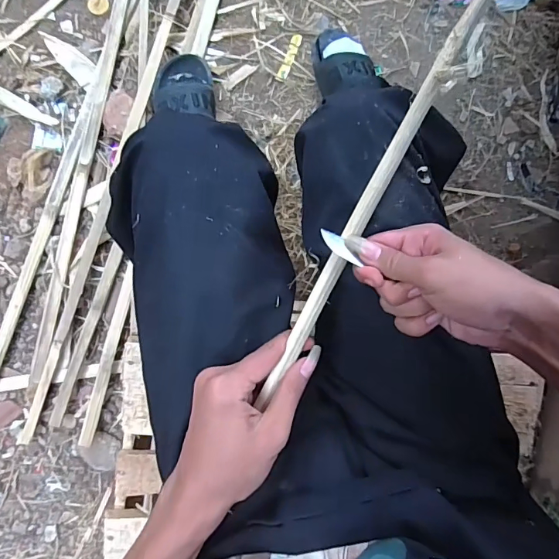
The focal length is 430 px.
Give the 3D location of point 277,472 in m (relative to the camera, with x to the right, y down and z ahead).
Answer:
(-0.001, 0.160, 0.370)

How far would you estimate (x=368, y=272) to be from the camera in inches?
12.06

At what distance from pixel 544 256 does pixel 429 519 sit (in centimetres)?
64.0

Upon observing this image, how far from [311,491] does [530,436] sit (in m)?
0.301

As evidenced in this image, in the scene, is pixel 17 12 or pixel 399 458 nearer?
pixel 399 458

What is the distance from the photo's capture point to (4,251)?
2.708 feet

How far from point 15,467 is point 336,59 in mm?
950

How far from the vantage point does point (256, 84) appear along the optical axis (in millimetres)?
795

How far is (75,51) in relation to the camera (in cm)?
77.7

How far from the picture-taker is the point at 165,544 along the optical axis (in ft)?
0.985

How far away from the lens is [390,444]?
35.4 centimetres

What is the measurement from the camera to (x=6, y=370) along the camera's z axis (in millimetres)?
832

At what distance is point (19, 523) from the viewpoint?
2.821ft

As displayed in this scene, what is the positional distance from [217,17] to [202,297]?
0.667m

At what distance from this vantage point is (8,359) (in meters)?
0.830

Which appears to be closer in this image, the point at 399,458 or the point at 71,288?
the point at 399,458

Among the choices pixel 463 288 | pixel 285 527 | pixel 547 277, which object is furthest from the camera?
pixel 547 277

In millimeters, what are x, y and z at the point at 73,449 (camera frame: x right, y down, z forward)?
(-384, 318, 852)

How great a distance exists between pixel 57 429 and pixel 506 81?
1.061m

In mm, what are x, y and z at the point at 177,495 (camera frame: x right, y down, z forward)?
(-70, 149, 311)

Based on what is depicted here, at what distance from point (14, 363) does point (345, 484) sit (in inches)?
29.00

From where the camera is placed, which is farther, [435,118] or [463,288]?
[435,118]

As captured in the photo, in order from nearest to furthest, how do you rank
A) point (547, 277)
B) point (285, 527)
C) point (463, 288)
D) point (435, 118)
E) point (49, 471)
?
point (463, 288) → point (285, 527) → point (435, 118) → point (547, 277) → point (49, 471)
